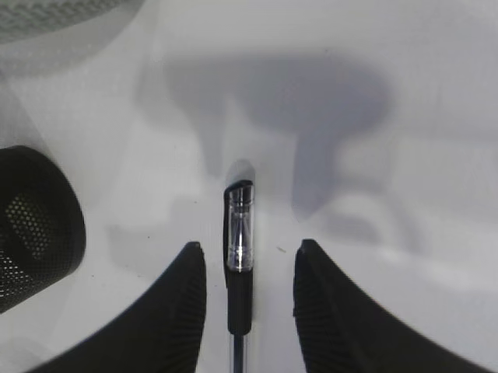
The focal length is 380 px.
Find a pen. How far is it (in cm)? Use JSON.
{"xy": [239, 194], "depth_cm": 14.2}
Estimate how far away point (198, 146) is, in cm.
15.4
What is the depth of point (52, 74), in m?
0.182
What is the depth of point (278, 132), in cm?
13.5
